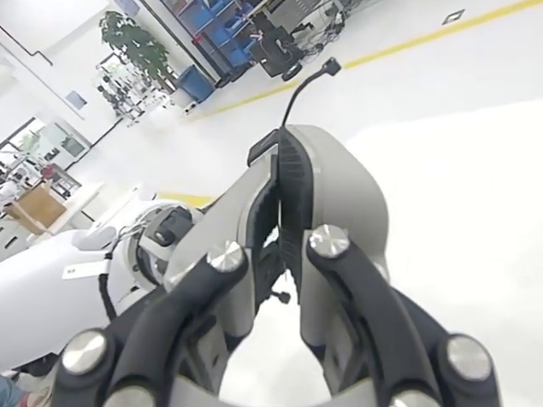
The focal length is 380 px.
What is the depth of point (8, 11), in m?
6.172
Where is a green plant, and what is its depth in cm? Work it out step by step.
Position in the image: (127, 37)
Opposite edges: (102, 16), (174, 79)
Apparent span = √((174 − 102)² + (79 − 16)²) = 96 px
Real span ≈ 137.7 cm
Distance from the camera = focal length × real span / apparent span = 380 × 137.7 / 96 = 545.1 cm
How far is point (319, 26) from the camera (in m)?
4.301
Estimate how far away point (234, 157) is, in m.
3.168
